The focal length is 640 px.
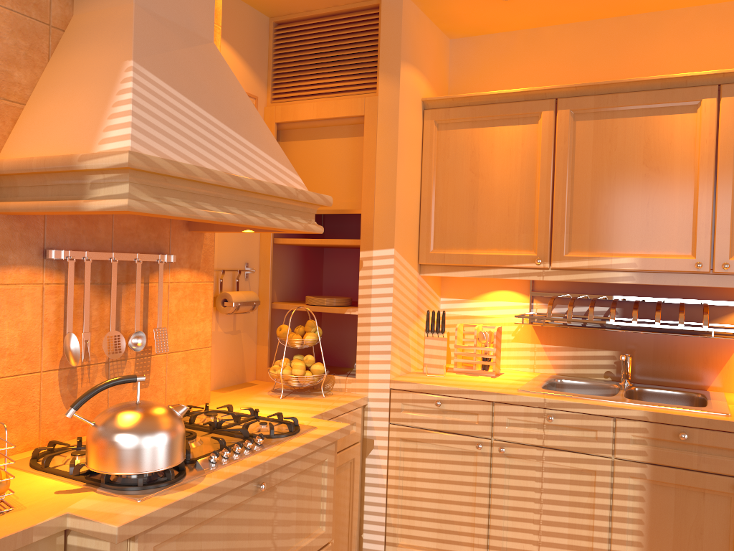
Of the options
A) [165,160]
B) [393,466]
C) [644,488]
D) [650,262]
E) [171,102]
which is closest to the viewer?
[165,160]

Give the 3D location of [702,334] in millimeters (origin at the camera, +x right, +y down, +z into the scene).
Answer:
(1323, 233, 2504)

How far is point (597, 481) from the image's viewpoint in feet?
7.67

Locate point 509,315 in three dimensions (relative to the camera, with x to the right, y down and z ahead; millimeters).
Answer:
(691, 193, 3088)

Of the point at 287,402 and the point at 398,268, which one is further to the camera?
the point at 398,268

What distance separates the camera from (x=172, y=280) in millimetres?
2304

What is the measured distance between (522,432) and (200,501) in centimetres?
136

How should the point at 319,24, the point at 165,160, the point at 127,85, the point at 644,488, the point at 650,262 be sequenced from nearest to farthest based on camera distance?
the point at 165,160
the point at 127,85
the point at 644,488
the point at 650,262
the point at 319,24

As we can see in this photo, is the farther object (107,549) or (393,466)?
(393,466)

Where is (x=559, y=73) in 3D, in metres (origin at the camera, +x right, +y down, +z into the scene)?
(0.90, -0.95, 2.98)

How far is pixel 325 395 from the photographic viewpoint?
272 cm

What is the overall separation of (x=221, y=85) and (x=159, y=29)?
24 centimetres

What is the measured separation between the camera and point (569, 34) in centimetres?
297

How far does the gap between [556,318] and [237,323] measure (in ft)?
4.61

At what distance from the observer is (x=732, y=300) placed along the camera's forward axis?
8.75 ft

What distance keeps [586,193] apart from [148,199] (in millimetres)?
1816

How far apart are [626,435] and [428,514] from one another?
0.87 meters

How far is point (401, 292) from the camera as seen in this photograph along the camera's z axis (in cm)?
279

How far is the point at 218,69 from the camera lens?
203 centimetres

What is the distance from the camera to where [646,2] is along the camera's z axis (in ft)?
8.89

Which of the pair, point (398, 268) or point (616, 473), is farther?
point (398, 268)

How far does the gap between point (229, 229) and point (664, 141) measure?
1.71 metres

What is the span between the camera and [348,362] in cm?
348
